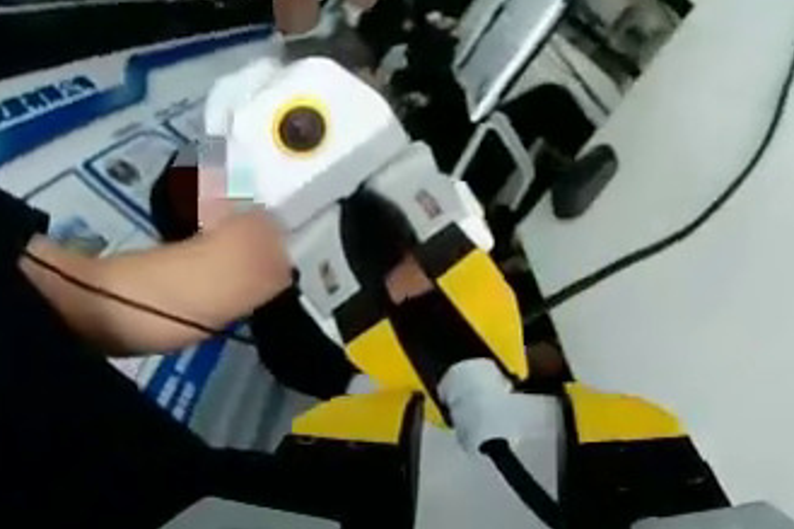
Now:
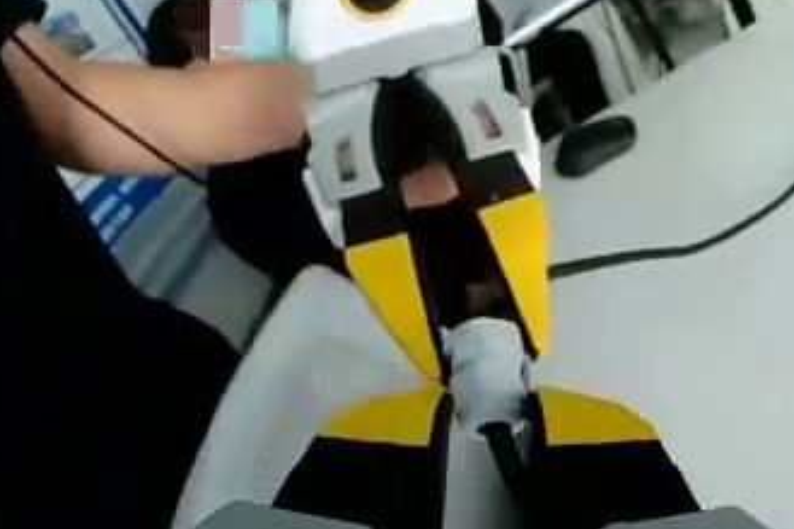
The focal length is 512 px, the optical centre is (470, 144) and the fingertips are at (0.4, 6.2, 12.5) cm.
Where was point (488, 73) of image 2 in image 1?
[422, 164]
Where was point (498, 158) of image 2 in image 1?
[444, 231]
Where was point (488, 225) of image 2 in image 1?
[447, 288]
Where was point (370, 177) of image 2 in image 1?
[349, 283]
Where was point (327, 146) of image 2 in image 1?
[312, 270]
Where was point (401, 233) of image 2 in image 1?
[383, 318]
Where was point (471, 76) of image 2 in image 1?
[409, 171]
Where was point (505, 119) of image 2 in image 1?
[443, 197]
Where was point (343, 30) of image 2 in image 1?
[290, 173]
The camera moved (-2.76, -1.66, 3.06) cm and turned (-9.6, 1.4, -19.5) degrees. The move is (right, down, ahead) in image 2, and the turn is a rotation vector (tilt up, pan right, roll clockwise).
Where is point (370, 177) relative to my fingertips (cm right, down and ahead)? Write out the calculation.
In image 1: (349, 283)
Lens distortion: too large to triangulate
Estimated depth ≈ 17.6 cm
Right of the camera = (x - centre x) · depth / focal length = (370 - 470) · 17.6 / 512 = -3.4 cm
Down from the camera = (y - centre y) · depth / focal length = (177 - 144) · 17.6 / 512 = 1.1 cm
Offset = (right, down, depth) - fingertips = (-3.4, 1.1, 17.6) - (0.4, 6.2, 12.5) = (-3.8, -5.1, 5.1) cm
Would closing now pinch that exact spot? no
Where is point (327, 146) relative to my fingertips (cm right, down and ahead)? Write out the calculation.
In image 1: (312, 270)
Lens distortion: small
Without the rotation = (312, 270) rotated by (9.6, -1.4, 19.5) degrees = (283, 123)
Parallax in x = 283 - 327 = -44 px
Pixels from centre = 283 - 470 = -187 px
Depth = (focal length · move right - pixels from centre · move ahead) / parallax = (512 · (-2.76) - (-187) · 3.06) / (-44) = (-1413.12 - (-572.22)) / (-44) = -840.9 / (-44) = 19.1 cm
Right of the camera ≈ -5.5 cm
Down from the camera ≈ 0.1 cm
Offset = (right, down, depth) - fingertips = (-5.5, 0.1, 19.1) - (0.4, 6.2, 12.5) = (-5.9, -6.1, 6.6) cm
Would closing now pinch that exact spot? no
